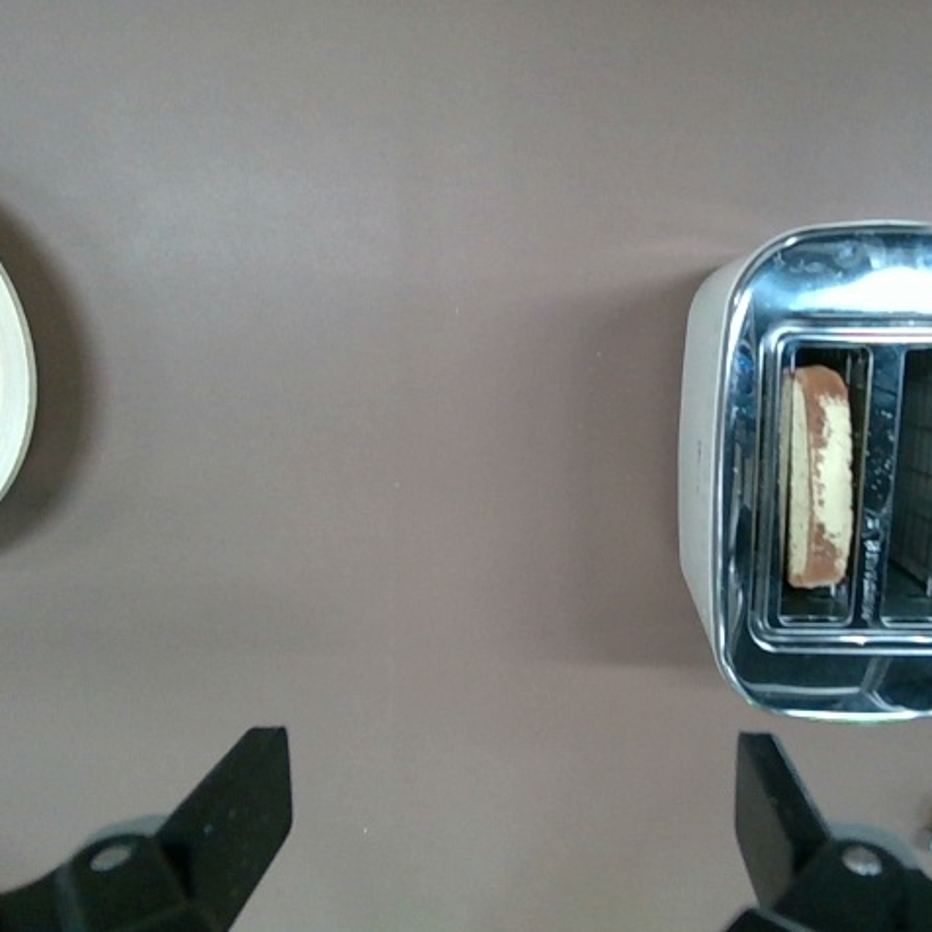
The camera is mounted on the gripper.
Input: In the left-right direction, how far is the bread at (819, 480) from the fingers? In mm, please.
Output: right 133
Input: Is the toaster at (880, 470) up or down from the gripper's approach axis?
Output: up
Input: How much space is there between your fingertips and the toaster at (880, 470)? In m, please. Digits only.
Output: 0.275
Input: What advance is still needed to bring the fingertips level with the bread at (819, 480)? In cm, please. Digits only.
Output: 20.8
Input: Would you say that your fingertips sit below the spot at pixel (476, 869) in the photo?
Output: no
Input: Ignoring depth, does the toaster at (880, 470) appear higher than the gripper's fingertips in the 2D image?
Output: yes
